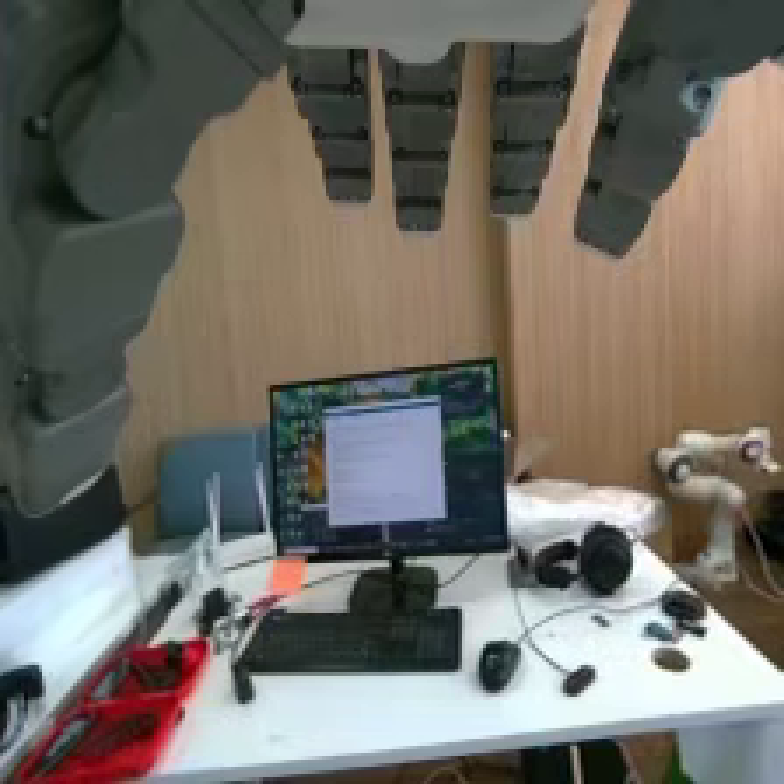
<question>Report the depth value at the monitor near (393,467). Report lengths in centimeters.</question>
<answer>Around 109.6 centimeters</answer>
